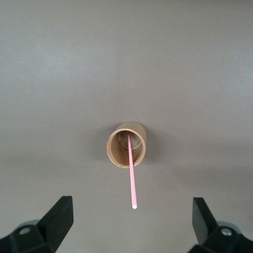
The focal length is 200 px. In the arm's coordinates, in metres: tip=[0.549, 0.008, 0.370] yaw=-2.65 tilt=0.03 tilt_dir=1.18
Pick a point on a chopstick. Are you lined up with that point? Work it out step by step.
Chopstick: pixel (131, 174)
Going straight down, the gripper lands at: (144, 138)
Offset right in the picture: about -0.024 m
Offset up in the picture: about -0.060 m
Picture right, in the arm's axes = (cos(yaw), sin(yaw)) = (cos(-2.65), sin(-2.65)) = (-0.882, -0.472)
Picture up, in the arm's axes = (-sin(yaw), cos(yaw)) = (0.472, -0.882)
Move = offset right * picture right + offset up * picture up = -0.024 * (-0.882, -0.472) + (-0.060) * (0.472, -0.882) = (-0.007, 0.064) m
New position = tip + move = (0.549, 0.008) + (-0.007, 0.064) = (0.542, 0.072) m
Distance to move = sqrt((-0.007)^2 + 0.064^2) = 0.064 m
Lined up (within 0.02 m)? 0.064 >= 0.02, so no
